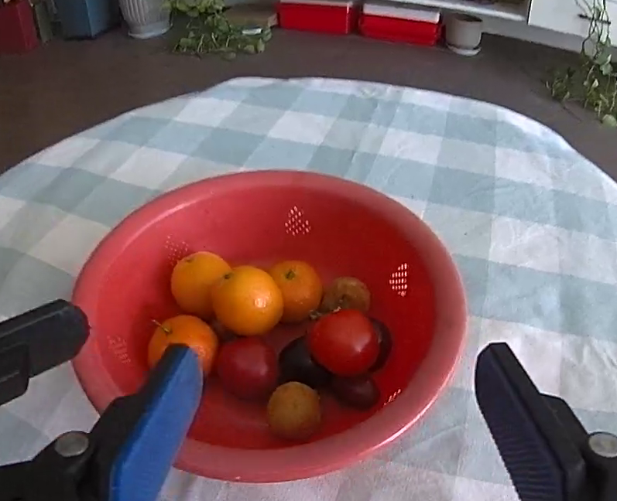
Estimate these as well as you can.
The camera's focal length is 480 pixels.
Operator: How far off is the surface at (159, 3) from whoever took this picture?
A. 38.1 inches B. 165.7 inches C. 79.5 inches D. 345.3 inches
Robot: C
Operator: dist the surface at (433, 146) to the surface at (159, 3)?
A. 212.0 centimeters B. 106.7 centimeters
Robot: A
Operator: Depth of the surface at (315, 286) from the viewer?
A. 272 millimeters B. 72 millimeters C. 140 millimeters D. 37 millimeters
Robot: A
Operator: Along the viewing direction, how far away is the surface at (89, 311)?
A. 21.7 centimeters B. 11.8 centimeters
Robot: A
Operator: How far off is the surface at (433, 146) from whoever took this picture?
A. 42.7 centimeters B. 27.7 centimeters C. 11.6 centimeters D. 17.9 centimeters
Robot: A
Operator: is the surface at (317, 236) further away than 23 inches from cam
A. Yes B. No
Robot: B
